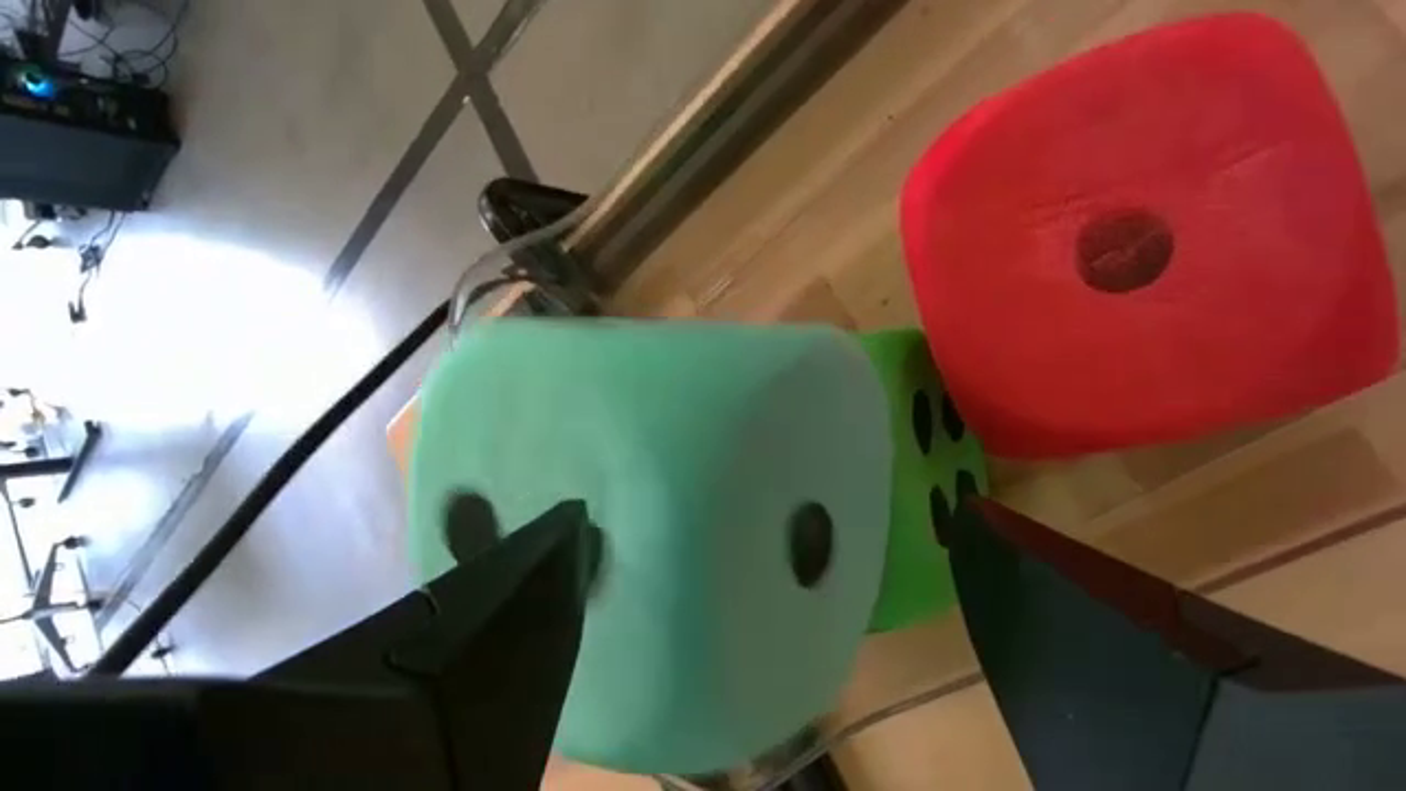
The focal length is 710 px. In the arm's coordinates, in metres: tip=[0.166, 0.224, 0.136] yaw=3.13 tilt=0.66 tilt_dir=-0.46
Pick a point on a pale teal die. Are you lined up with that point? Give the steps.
Pale teal die: at (657, 506)
Going straight down, the gripper lands at: (891, 477)
Gap right in the image: about -0.016 m
Gap up in the image: about 0.003 m
Image right, in the arm's axes = (cos(yaw), sin(yaw)) = (cos(3.13), sin(3.13)) = (-1.000, 0.012)
Image up, in the arm's axes = (-sin(yaw), cos(yaw)) = (-0.012, -1.000)
Move = gap right * image right + gap up * image up = -0.016 * (-1.000, 0.012) + 0.003 * (-0.012, -1.000) = (0.016, -0.003) m
Goal = tip + move = (0.166, 0.224) + (0.016, -0.003) = (0.182, 0.221) m
Distance to move = sqrt(0.016^2 + (-0.003)^2) = 0.016 m
Lined up (within 0.02 m)? 0.016 < 0.02, so yes
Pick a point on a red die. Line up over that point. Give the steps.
Red die: at (1154, 242)
Going straight down, the gripper lands at: (891, 477)
Gap right in the image: about 0.044 m
Gap up in the image: about 0.048 m
Image right, in the arm's axes = (cos(yaw), sin(yaw)) = (cos(3.13), sin(3.13)) = (-1.000, 0.012)
Image up, in the arm's axes = (-sin(yaw), cos(yaw)) = (-0.012, -1.000)
Move = gap right * image right + gap up * image up = 0.044 * (-1.000, 0.012) + 0.048 * (-0.012, -1.000) = (-0.045, -0.047) m
Goal = tip + move = (0.166, 0.224) + (-0.045, -0.047) = (0.121, 0.177) m
Distance to move = sqrt((-0.045)^2 + (-0.047)^2) = 0.065 m
Lined up already (within 0.02 m)? 0.065 >= 0.02, so no
